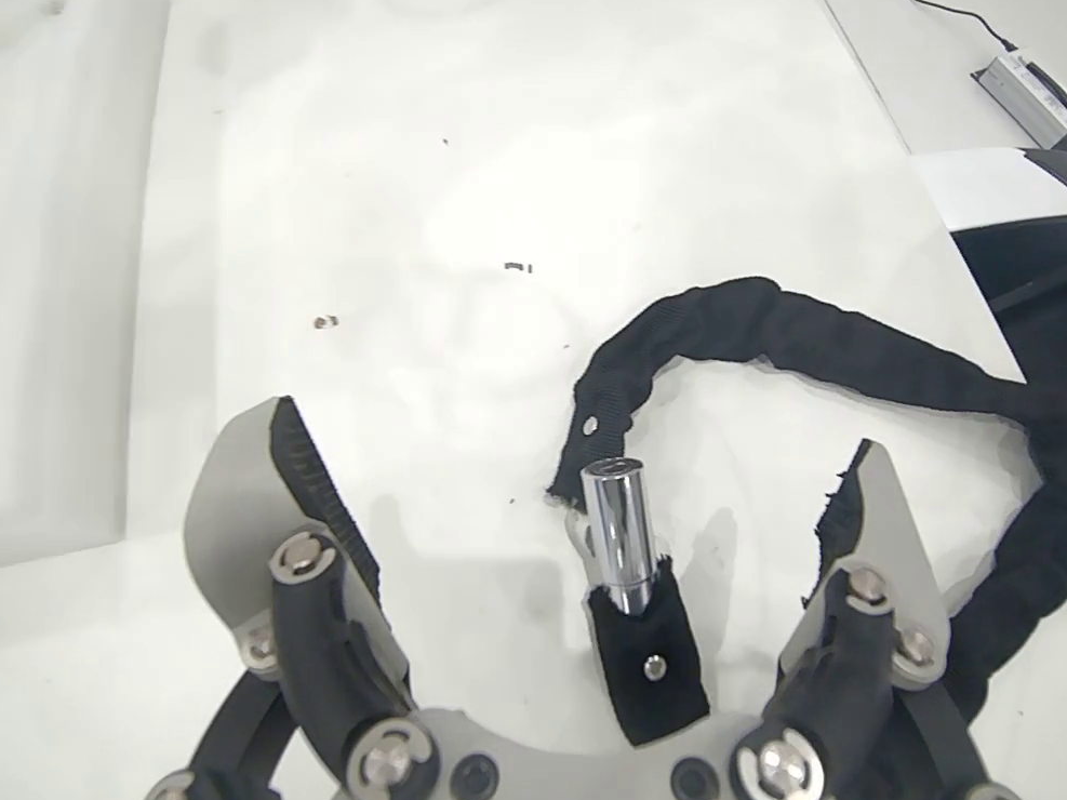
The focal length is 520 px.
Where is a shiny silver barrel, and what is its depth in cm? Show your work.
Pixel: (614, 490)
Endpoints: (610, 458), (632, 614)
Size in pixels = √((632 − 610)² + (614 − 458)²) = 158 px
Physical size ≈ 4.6 cm
Depth = focal length × physical size ÷ size in pixels = 520 × 4.6 ÷ 158 = 15.1 cm
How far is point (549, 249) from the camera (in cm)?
22.0
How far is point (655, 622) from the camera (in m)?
0.15
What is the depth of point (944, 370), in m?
0.20
